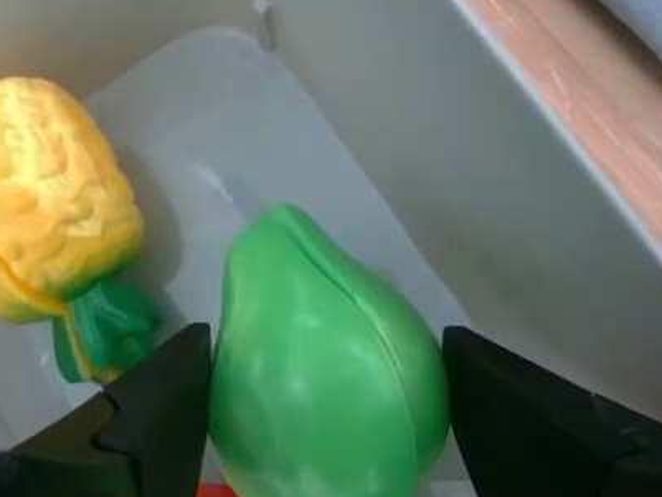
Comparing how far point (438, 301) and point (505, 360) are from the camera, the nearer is point (505, 360).
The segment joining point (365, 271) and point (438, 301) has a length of 1.8 inches.
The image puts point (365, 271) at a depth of 4.2 inches.
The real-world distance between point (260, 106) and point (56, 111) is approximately 2.3 inches.
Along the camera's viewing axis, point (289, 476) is 3.5 inches out.
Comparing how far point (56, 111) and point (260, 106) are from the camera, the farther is point (260, 106).
